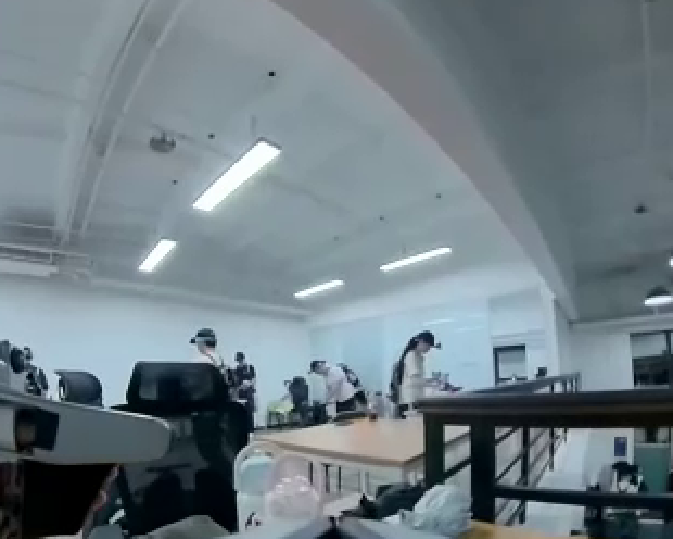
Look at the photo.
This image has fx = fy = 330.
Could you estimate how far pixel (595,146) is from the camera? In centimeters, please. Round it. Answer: 309 cm
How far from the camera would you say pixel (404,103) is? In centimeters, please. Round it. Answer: 137 cm
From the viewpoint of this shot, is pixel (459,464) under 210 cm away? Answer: Yes
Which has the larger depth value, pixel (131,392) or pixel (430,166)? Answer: Pixel (430,166)
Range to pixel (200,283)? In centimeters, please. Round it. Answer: 605 cm
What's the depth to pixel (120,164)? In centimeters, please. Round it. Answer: 355 cm
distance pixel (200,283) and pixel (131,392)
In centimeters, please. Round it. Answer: 551 cm
